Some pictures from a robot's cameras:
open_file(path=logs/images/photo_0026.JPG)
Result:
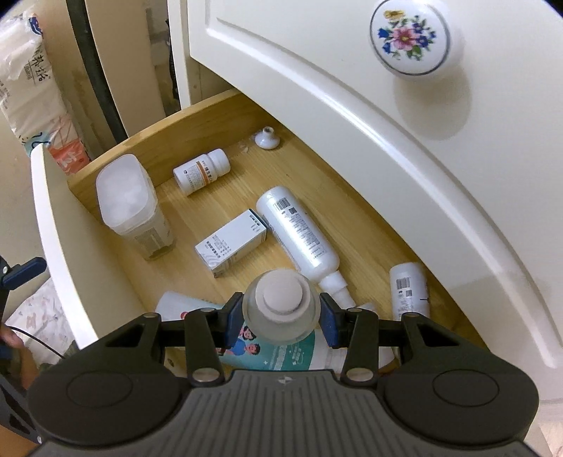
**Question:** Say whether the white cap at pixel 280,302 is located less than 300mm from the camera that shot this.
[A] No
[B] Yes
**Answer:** [B]

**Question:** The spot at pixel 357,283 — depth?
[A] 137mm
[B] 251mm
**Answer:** [B]

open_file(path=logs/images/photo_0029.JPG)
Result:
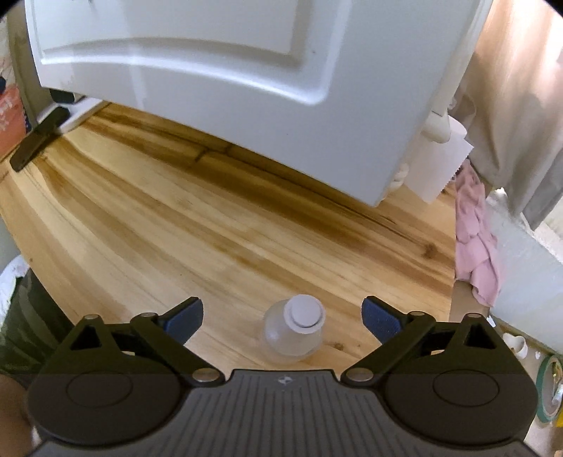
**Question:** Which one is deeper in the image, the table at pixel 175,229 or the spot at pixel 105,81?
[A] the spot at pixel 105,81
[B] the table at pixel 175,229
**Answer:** [B]

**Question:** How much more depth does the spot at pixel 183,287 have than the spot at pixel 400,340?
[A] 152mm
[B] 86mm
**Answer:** [A]

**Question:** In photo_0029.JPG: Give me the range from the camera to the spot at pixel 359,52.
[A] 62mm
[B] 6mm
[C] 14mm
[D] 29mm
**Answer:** [A]

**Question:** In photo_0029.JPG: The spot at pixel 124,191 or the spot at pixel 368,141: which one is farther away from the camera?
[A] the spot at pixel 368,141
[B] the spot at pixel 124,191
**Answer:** [B]

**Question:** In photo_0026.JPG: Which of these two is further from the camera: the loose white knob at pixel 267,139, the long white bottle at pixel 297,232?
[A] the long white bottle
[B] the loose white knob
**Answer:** [B]

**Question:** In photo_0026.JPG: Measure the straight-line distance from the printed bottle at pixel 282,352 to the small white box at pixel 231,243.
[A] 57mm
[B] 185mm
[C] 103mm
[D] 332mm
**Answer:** [C]

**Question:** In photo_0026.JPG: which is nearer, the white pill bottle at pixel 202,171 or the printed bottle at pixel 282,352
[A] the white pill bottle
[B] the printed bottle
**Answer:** [B]

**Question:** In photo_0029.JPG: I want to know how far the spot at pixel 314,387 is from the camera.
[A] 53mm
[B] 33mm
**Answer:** [A]

